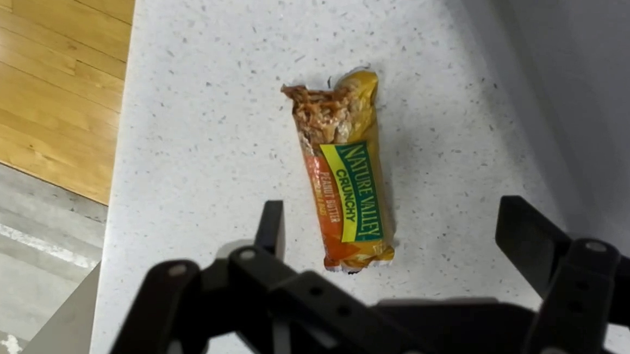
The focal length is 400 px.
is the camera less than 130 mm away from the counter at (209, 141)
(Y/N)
N.
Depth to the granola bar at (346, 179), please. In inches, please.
8 in.
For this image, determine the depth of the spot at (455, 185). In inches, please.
The depth is 9 in.
